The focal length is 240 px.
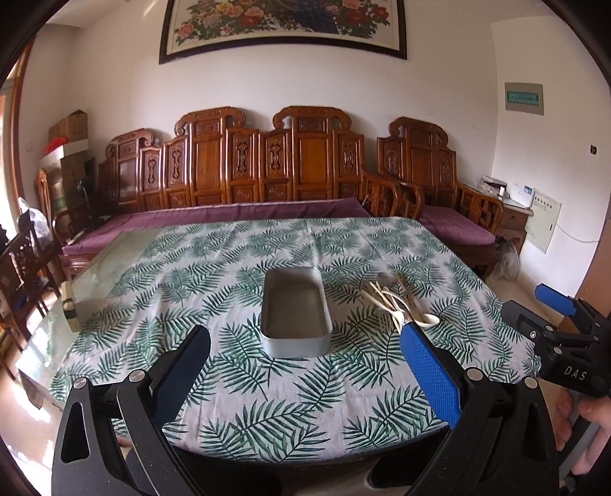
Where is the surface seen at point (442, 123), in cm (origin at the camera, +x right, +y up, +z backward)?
(108.1, 107.9, -139.4)

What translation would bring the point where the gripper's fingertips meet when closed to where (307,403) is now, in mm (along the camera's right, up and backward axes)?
(5, -184, -179)

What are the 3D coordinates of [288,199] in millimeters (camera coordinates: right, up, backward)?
(-113, 398, -1521)

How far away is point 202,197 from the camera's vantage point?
4.792ft

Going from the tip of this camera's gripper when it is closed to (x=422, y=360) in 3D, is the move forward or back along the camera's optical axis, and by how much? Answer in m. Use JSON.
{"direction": "back", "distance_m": 0.041}

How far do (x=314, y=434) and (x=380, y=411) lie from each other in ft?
0.34

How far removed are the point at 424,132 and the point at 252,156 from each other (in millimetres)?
1268

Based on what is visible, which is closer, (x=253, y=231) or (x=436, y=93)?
(x=253, y=231)

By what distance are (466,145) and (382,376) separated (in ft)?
6.69

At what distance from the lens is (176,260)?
25.65 inches

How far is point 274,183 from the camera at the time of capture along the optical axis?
147.7 cm

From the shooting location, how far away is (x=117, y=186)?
1352 millimetres

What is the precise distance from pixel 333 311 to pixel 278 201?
115.3 cm

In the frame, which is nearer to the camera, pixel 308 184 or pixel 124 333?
pixel 124 333

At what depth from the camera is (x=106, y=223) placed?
1.25 m

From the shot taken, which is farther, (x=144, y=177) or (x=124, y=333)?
(x=144, y=177)

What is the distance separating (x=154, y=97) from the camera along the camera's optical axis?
1.15m

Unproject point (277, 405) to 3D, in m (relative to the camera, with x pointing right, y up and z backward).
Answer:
(-0.041, -0.220, -0.306)

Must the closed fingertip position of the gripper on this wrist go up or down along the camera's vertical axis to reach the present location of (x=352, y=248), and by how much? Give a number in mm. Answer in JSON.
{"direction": "up", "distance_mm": 69}

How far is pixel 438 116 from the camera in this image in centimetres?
136.7

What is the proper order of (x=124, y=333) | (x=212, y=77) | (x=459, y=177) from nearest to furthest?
(x=124, y=333)
(x=212, y=77)
(x=459, y=177)

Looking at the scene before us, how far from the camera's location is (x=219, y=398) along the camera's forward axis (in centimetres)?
30.4

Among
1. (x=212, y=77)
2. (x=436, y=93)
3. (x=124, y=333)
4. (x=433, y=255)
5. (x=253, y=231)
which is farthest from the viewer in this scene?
(x=436, y=93)

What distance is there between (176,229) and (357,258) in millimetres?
704

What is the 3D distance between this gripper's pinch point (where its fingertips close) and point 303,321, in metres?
0.34

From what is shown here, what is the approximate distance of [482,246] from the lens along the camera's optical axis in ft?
3.64

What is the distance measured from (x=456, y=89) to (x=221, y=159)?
195.7 centimetres
